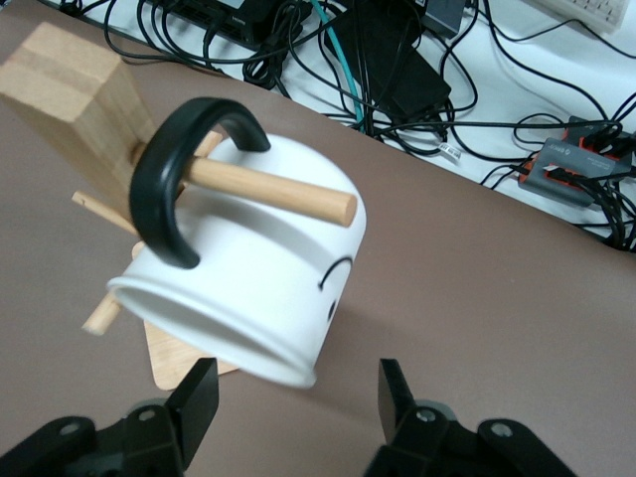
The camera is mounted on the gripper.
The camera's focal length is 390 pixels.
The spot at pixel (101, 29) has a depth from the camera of 511mm.
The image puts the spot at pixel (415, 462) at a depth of 86mm.
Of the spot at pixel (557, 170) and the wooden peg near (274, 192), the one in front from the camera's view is the wooden peg near (274, 192).
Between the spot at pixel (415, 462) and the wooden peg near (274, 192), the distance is 78mm.
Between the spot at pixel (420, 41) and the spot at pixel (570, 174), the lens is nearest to the spot at pixel (570, 174).
